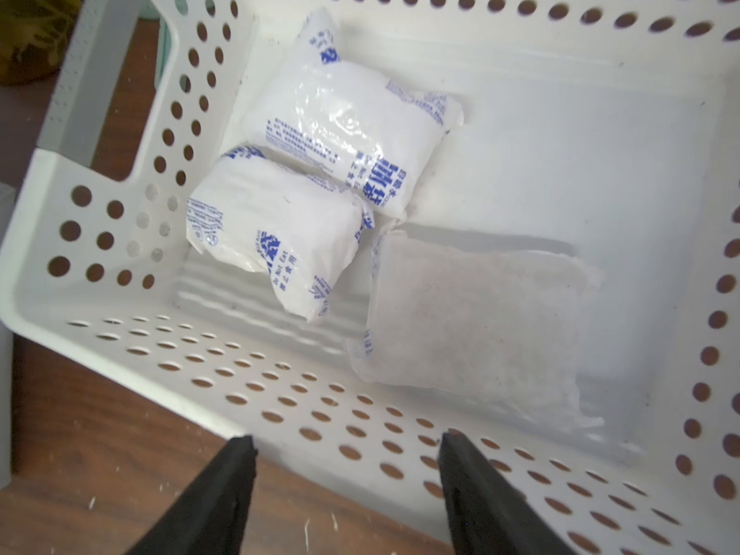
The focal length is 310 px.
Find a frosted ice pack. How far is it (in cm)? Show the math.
Pixel: (361, 128)
Opposite edges: (278, 70), (426, 164)
Apparent span = sqrt((426 - 278)^2 + (164 - 70)^2) = 175 px
Physical span ≈ 9.8 cm
Distance = focal length * physical span / apparent span = 310 * 9.8 / 175 = 17.4 cm
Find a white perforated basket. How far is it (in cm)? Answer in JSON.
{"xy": [606, 152], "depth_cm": 17.3}
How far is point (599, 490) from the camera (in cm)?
12.4
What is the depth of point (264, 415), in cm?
11.0
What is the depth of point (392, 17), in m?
0.20
